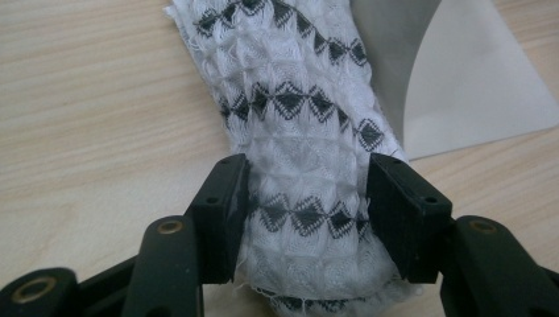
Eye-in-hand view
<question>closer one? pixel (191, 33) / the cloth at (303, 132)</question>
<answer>the cloth at (303, 132)</answer>
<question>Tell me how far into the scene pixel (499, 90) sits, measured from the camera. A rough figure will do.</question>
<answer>14cm</answer>
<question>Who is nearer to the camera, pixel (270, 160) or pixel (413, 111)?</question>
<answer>pixel (270, 160)</answer>
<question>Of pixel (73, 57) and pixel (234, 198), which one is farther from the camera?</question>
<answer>pixel (73, 57)</answer>
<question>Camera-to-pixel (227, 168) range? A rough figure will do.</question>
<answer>8cm</answer>
